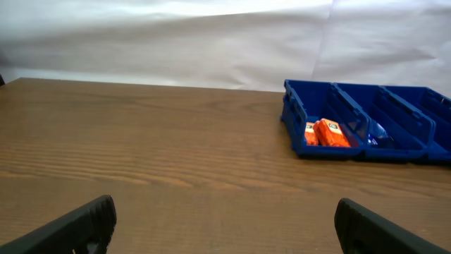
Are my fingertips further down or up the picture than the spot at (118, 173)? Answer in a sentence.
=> In the picture, the fingertips appear further down.
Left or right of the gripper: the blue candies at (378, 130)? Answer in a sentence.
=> With the gripper as reference, the blue candies at (378, 130) sits to the right.
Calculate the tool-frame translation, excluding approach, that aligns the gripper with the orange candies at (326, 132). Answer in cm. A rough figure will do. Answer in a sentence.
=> The sideways and vertical offset from the gripper's axis to the orange candies at (326, 132) is 16 centimeters to the right and 10 centimeters down.
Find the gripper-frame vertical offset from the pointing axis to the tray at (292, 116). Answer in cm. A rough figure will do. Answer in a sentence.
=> The up/down move of the end effector in its own frame that lines it up with the tray at (292, 116) is 9 centimeters down.
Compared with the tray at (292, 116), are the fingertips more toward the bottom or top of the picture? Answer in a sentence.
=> The fingertips are nearer the bottom of the picture than the tray at (292, 116).
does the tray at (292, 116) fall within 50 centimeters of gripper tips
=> Yes
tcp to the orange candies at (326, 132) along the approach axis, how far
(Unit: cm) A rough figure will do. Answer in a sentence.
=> The forward offset of the orange candies at (326, 132) from the gripper's fingertips along the gripper's axis is 27 centimeters.
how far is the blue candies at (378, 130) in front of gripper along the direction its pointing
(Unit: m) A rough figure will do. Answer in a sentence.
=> Looking down the gripper's axis, the fingertips are behind the blue candies at (378, 130) by 0.30 meters.
